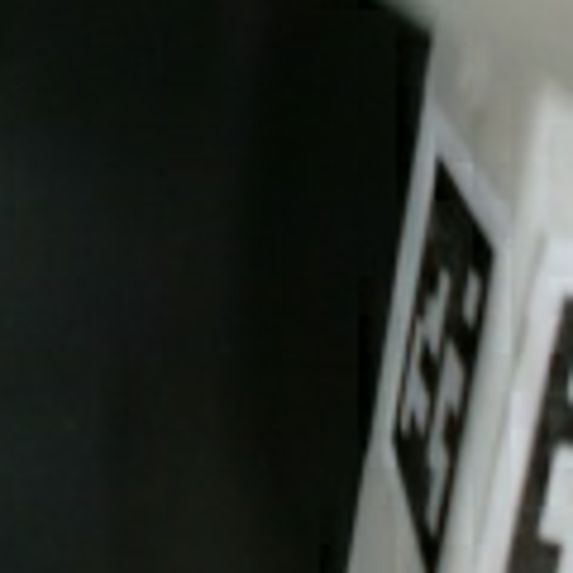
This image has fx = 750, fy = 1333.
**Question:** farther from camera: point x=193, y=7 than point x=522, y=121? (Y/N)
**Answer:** Y

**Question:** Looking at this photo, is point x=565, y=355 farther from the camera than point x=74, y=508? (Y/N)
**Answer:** N

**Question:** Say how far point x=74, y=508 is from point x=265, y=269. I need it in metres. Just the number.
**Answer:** 0.029

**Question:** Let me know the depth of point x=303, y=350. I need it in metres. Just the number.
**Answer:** 0.092

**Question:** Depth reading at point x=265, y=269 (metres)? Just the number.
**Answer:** 0.089

